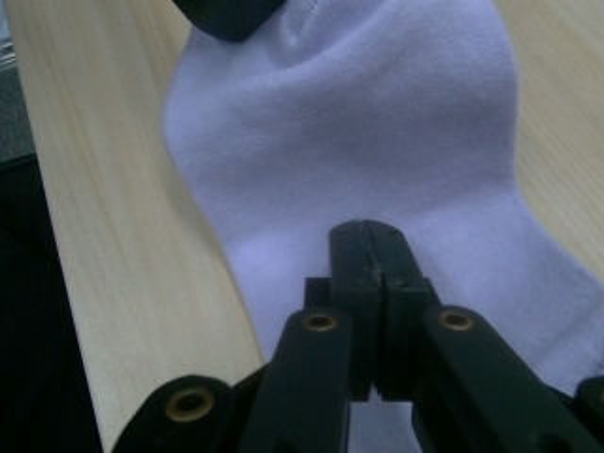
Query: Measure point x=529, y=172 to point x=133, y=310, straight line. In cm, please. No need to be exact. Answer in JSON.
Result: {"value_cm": 13}
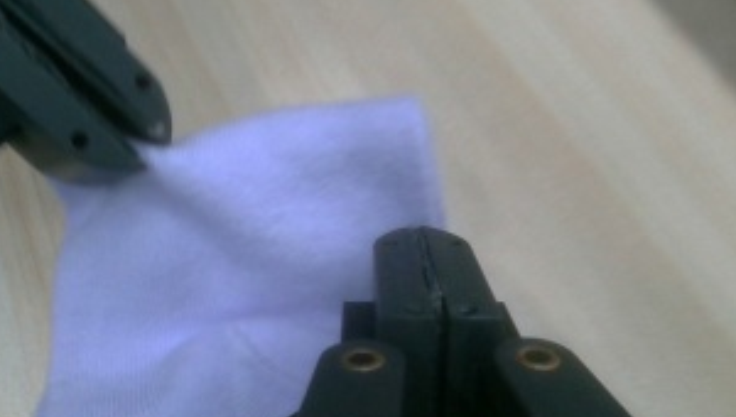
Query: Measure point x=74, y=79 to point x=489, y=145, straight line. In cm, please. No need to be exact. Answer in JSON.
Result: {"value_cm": 10}
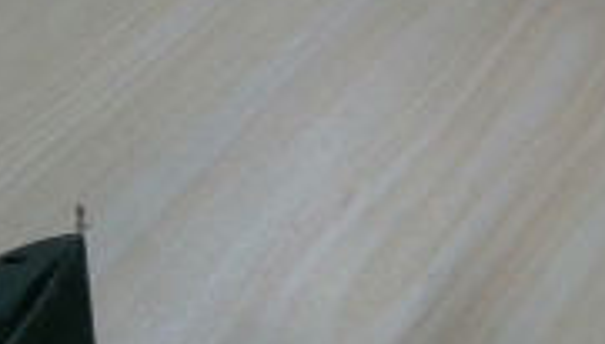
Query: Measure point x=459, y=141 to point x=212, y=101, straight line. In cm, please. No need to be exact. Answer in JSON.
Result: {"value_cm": 6}
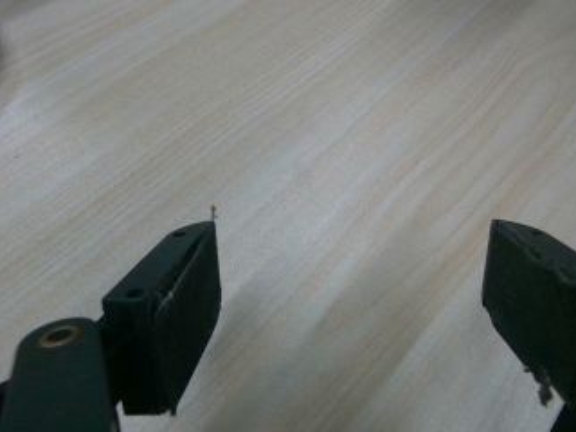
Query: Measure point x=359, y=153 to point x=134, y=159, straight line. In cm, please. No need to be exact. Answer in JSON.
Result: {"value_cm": 8}
